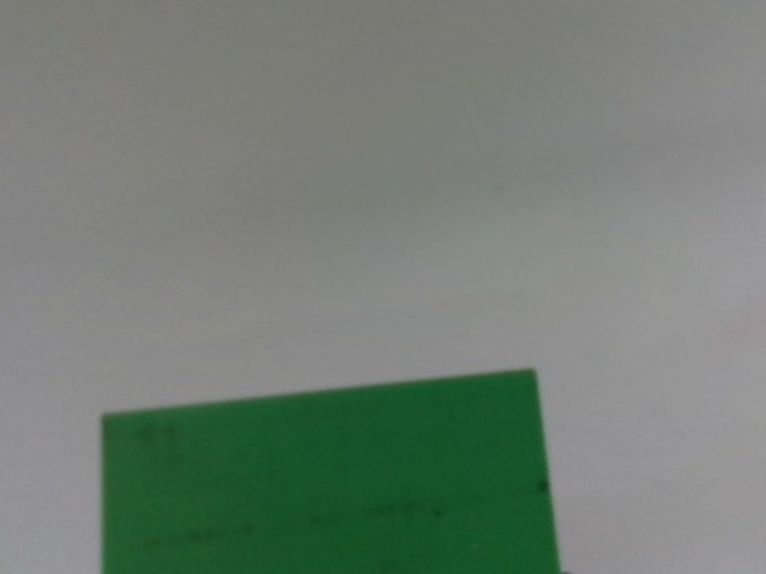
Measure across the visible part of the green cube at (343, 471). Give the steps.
Physical size: about 6.0 cm
Edges: (103, 471), (547, 471)
Size in the image = 547 - 103 = 444 px
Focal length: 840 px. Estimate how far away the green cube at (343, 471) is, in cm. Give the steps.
Depth = focal length * physical size / size in the image = 840 * 6.0 / 444 = 11.4 cm
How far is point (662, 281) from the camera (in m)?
0.30
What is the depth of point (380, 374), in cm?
30.1
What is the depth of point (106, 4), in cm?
33.2
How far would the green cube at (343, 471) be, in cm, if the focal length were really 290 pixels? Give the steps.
Depth = focal length * physical size / size in the image = 290 * 6.0 / 444 = 3.9 cm
